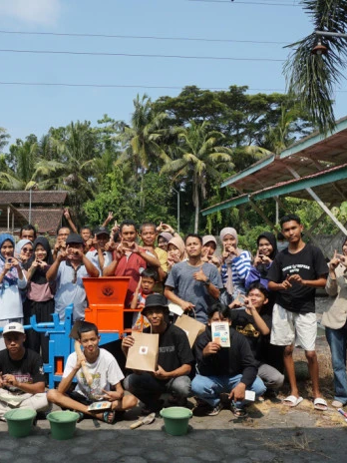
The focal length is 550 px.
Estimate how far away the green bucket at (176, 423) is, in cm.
483.2
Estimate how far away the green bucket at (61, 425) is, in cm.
475.4
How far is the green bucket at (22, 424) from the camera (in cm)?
482.0
